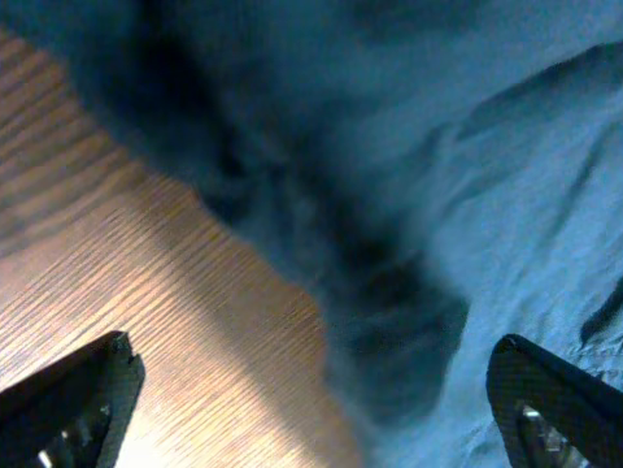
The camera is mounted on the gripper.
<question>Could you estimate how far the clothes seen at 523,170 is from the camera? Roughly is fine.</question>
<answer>The camera is 5 inches from the clothes seen at 523,170.</answer>
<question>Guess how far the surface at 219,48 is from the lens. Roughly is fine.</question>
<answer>Close to 4 inches.</answer>
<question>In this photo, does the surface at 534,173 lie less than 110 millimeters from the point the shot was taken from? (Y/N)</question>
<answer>N</answer>
